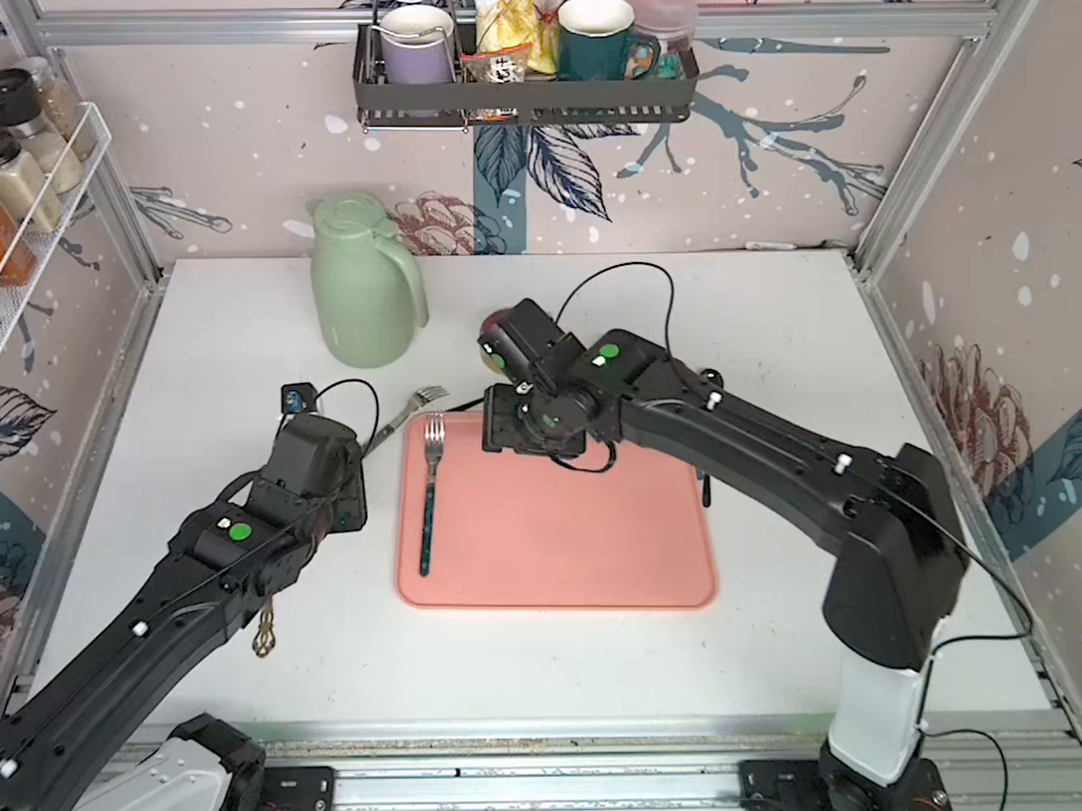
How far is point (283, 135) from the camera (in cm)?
110.5
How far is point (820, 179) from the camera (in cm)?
120.6
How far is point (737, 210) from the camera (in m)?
1.25
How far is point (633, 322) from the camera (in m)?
1.17
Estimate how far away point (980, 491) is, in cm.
101.5
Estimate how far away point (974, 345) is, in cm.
102.8
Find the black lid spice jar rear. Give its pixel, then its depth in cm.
(9, 97), 79.8 cm
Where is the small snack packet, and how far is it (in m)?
(510, 64), 0.859 m
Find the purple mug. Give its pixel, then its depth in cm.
(416, 40), 81.0 cm
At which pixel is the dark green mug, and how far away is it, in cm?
(598, 43), 84.1 cm
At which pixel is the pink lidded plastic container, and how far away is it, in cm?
(671, 16), 86.1 cm
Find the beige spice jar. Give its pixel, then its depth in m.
(12, 177), 0.770 m
